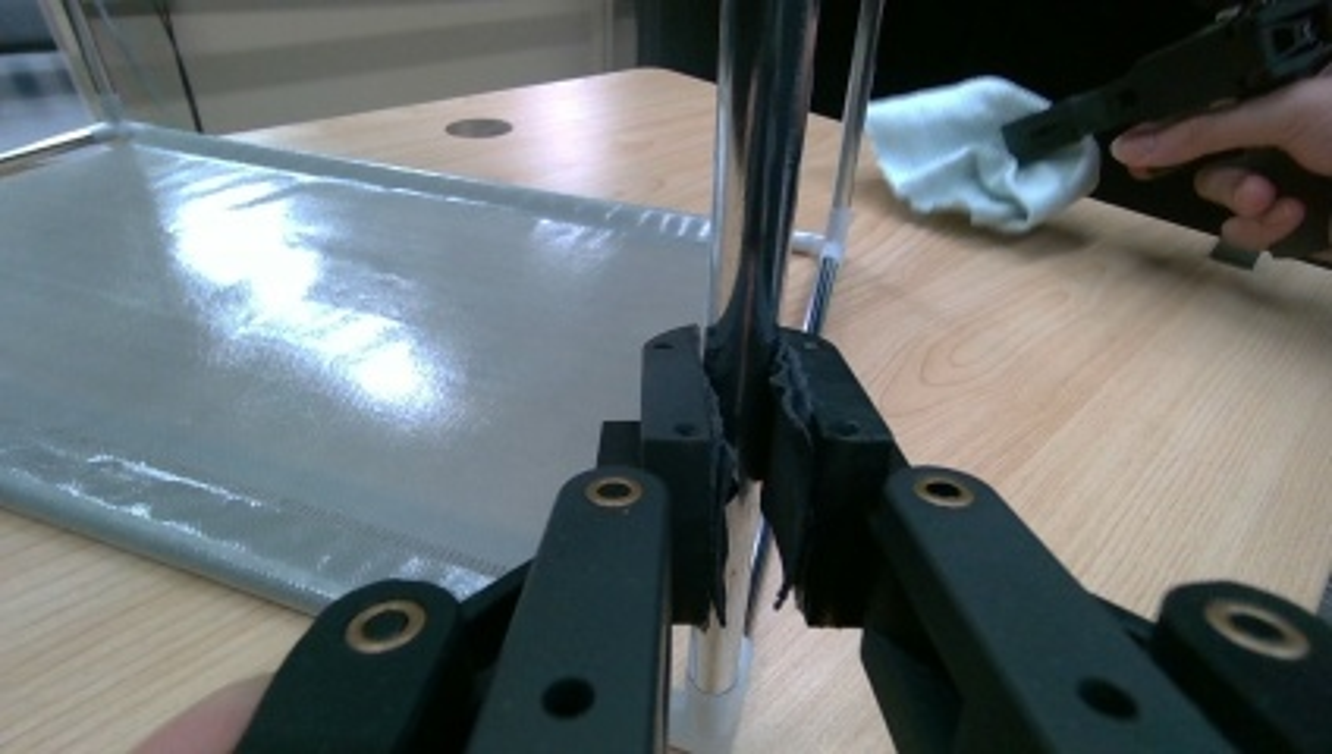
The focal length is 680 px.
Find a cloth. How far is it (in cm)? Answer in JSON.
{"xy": [950, 142], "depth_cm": 39.9}
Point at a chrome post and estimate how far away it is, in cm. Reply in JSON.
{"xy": [764, 158], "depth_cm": 7.8}
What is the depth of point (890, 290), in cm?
32.8
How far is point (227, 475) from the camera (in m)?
0.212
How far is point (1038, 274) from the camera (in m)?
0.350
